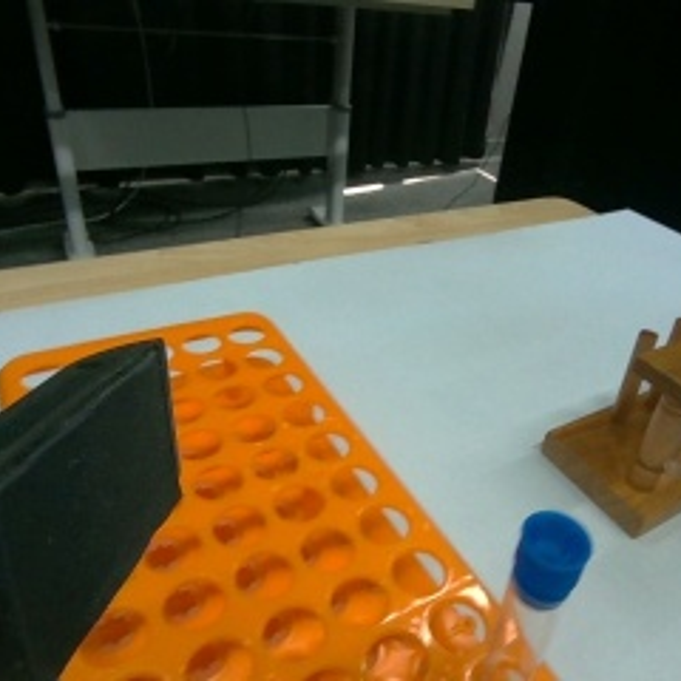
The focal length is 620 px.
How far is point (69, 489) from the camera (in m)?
0.064
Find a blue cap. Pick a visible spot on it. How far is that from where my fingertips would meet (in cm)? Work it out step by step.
Where the fingertips would meet: pixel (472, 352), depth ≈ 11.2 cm
Blue cap: pixel (557, 546), depth ≈ 13.9 cm
Ahead = object depth - fingertip depth = 13.9 - 11.2 = 2.7 cm
Right of the fingertips ≈ 2.2 cm
Down from the fingertips ≈ 4.4 cm
Total distance = √(ahead² + right² + down²) = √(2.7² + 2.2² + 4.4²) = 5.6 cm
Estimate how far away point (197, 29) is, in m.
1.868
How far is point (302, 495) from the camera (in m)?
0.232
